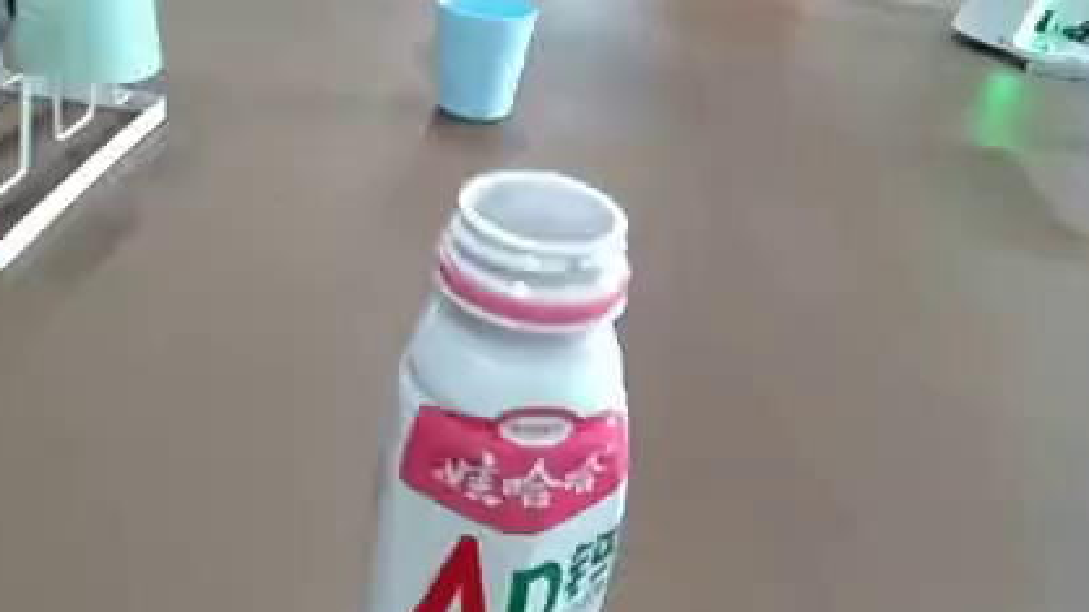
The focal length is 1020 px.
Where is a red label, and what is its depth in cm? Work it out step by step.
Pixel: (522, 470)
Edges: (399, 469), (623, 474)
Apparent span = √((623 − 399)² + (474 − 469)²) = 224 px
Real span ≈ 5.0 cm
Depth = focal length × real span / apparent span = 1020 × 5.0 / 224 = 22.8 cm
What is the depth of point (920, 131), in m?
0.921
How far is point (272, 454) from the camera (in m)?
0.429
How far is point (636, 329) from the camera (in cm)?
55.8
